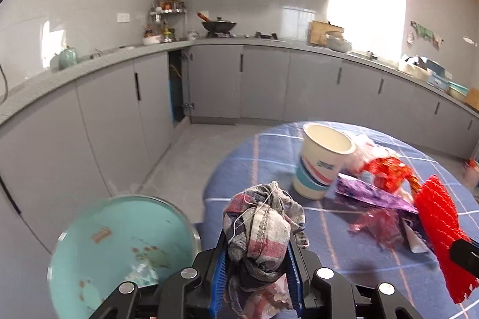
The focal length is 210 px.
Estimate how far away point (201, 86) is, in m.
1.617
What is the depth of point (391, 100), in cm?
156.1
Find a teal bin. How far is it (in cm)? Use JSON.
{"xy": [119, 251], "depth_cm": 30.0}
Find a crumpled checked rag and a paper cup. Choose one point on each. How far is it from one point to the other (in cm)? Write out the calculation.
Crumpled checked rag: at (263, 227), depth: about 9.4 cm
Paper cup: at (322, 160), depth: about 23.4 cm
Offset in the image plane: about 8.8 cm
Depth offset = 23.4 - 9.4 = 14.0 cm
Total distance = sqrt(offset in the image plane^2 + depth offset^2) = sqrt(8.8^2 + 14.0^2) = 16.5 cm
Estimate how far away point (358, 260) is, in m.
0.205
